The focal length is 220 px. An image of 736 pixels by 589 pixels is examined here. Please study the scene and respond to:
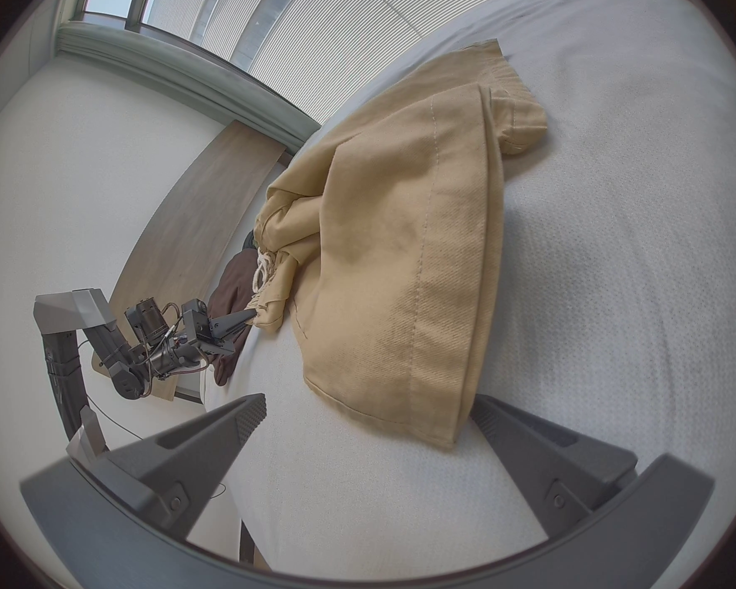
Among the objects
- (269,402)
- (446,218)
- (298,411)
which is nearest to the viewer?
(446,218)

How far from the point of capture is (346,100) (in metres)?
0.949

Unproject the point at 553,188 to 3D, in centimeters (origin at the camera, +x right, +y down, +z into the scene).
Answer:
(9.4, -5.2, 8.1)

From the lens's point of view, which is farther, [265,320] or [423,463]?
[265,320]

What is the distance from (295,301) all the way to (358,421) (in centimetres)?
17.7

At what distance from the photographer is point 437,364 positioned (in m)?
0.069

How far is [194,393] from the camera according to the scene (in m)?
0.726

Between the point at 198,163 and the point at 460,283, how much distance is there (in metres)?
1.364

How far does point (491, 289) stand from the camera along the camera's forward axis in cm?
6.5

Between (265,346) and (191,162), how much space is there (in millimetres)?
1267

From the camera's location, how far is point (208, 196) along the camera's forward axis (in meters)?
0.860

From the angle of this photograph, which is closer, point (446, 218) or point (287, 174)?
point (446, 218)

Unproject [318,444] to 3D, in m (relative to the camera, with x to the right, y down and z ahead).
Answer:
(-0.035, 0.109, 0.138)

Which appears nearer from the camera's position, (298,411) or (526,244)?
(526,244)

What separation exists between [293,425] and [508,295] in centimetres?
19.1

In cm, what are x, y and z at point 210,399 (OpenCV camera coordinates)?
(-46.0, 31.0, 51.3)

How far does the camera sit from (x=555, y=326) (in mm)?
68

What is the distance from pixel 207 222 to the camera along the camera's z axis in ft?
2.790

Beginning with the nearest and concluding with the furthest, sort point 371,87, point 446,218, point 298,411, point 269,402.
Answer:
1. point 446,218
2. point 298,411
3. point 269,402
4. point 371,87

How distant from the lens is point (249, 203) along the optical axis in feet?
3.260

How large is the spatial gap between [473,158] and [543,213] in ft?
0.181

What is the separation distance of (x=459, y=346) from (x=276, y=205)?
0.226m

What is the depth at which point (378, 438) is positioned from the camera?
0.108 metres
